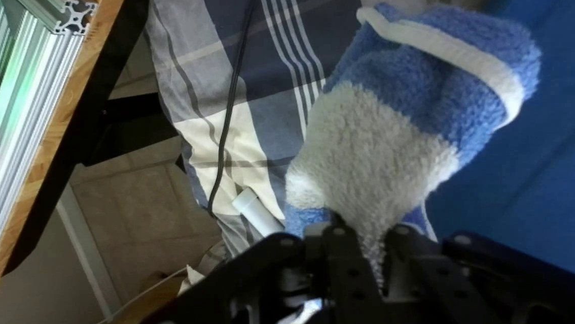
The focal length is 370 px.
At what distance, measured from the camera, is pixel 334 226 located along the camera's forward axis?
13.0 cm

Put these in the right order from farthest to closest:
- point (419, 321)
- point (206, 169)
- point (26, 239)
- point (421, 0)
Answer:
point (26, 239) > point (206, 169) > point (421, 0) > point (419, 321)

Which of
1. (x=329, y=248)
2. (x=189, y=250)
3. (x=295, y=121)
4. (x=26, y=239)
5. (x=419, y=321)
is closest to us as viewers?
(x=419, y=321)

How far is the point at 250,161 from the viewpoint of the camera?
461 mm

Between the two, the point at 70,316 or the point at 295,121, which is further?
the point at 70,316

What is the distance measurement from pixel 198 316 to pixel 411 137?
0.099 metres

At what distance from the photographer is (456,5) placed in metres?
0.323

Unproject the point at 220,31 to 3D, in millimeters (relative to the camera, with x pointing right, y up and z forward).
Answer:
(-72, 141, 405)

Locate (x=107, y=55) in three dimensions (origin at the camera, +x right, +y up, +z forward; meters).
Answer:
(-0.208, 0.123, 0.430)

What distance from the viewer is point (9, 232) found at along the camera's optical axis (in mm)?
515

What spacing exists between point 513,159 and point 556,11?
118 millimetres

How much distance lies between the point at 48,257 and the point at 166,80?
1.184 metres

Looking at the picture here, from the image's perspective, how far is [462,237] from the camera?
122mm

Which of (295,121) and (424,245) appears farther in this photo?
(295,121)

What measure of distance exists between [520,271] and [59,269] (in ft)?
5.172

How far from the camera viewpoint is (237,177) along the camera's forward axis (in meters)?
0.482

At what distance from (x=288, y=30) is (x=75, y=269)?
1423 mm

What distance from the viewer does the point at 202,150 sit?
1.616 feet

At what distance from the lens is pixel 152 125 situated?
675 millimetres

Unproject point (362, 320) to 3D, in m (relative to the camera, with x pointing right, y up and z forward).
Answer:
(0.016, -0.033, 0.077)

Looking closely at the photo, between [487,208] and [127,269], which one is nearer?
[487,208]

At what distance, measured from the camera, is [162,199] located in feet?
4.283

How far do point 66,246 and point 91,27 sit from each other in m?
1.295
